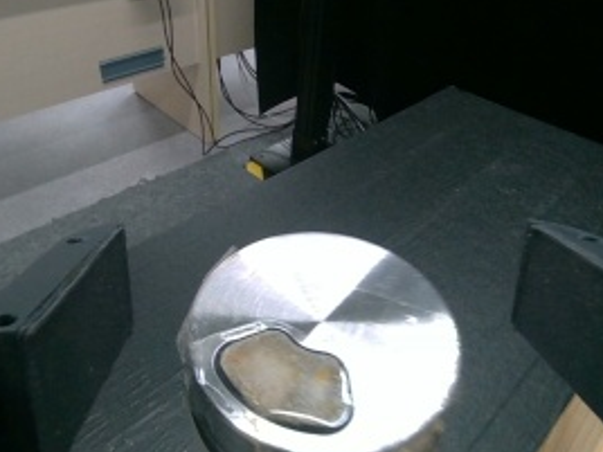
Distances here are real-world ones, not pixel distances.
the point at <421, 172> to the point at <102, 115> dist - 6.5 ft
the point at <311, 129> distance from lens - 5.3 ft
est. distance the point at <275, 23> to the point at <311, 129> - 1.2 ft
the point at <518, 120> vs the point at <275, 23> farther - the point at <275, 23>
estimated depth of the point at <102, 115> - 6.8 ft
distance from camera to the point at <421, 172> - 1.2 ft
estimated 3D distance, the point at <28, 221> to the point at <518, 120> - 5.0 ft
